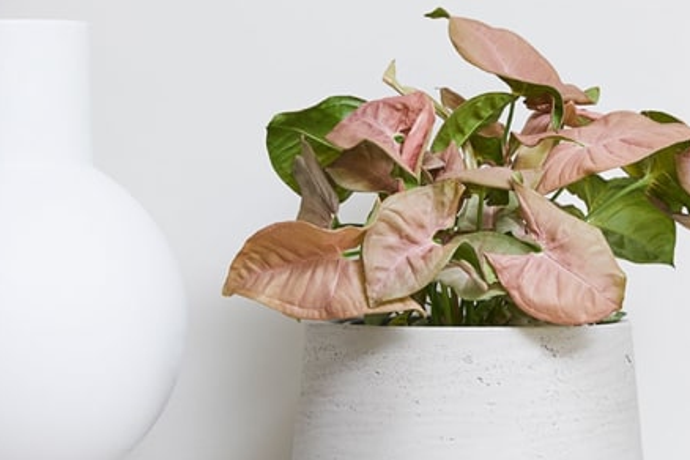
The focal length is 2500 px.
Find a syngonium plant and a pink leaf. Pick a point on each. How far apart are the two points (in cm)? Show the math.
Syngonium plant: at (470, 199), depth ~ 126.0 cm
Pink leaf: at (303, 273), depth ~ 121.4 cm
Gap across the image ~ 8.9 cm
Depth gap = 126.0 - 121.4 = 4.6 cm
Total distance = sqrt(gap across the image**2 + depth gap**2) = sqrt(8.9**2 + 4.6**2) = 10.0 cm
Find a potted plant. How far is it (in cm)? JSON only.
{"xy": [470, 345], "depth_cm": 122.5}
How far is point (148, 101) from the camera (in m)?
1.419
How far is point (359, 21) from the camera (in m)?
1.413
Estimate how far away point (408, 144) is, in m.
1.231
